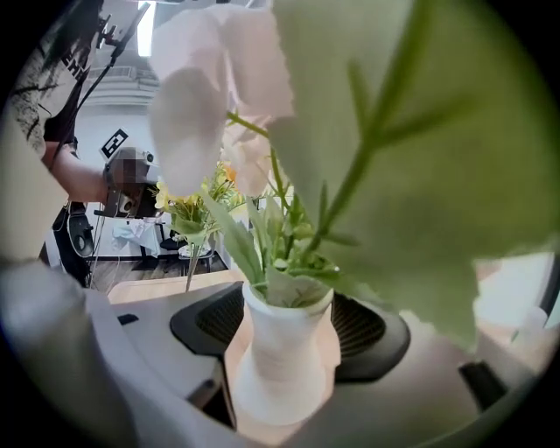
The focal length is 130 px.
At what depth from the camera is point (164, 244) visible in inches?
60.71

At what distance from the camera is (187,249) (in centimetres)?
136.3

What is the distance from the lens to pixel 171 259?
1.686 meters

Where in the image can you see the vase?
(282, 354)
